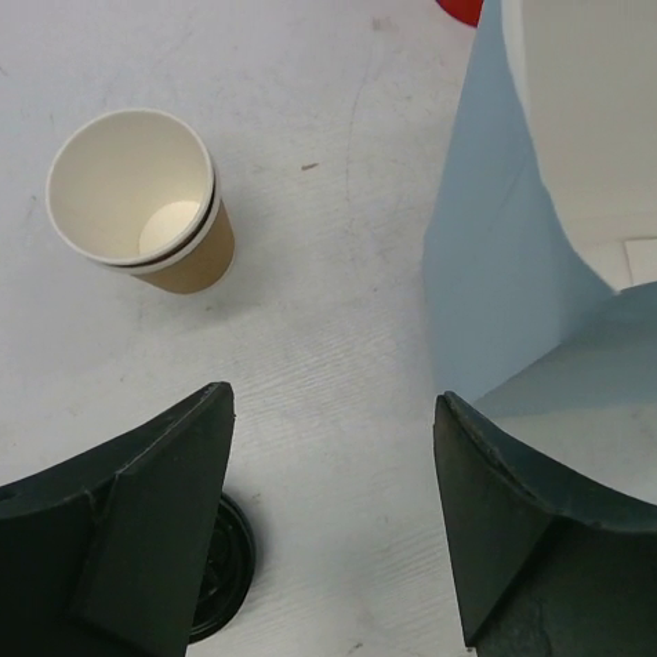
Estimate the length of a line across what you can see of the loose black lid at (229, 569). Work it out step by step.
Physical span ≈ 6.6 cm
Edges: (215, 632), (242, 512)
Span in pixels = √((242 − 215)² + (632 − 512)²) = 123 px
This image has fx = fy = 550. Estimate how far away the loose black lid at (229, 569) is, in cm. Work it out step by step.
Depth = focal length × physical span / span in pixels = 550 × 6.6 / 123 = 29.5 cm
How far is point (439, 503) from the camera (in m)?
0.34
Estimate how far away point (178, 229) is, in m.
0.36
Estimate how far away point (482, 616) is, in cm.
9.3
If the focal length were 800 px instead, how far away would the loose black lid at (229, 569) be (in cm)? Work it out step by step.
Depth = focal length × physical span / span in pixels = 800 × 6.6 / 123 = 42.9 cm
